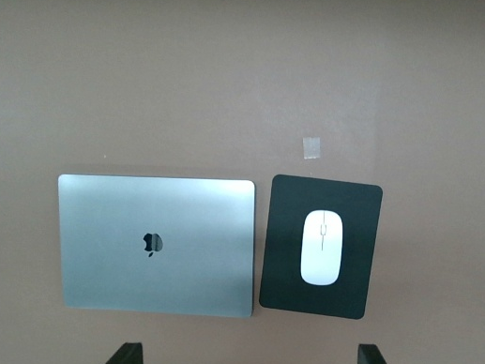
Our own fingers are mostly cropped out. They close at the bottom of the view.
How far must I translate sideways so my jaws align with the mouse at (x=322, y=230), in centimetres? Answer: Roughly 8.1 cm right.
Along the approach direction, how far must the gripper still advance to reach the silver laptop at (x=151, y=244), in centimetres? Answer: Close to 38.7 cm.
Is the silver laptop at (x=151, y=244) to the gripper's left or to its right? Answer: The silver laptop at (x=151, y=244)? left.
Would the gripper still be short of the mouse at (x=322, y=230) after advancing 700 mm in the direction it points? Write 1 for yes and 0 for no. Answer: 0
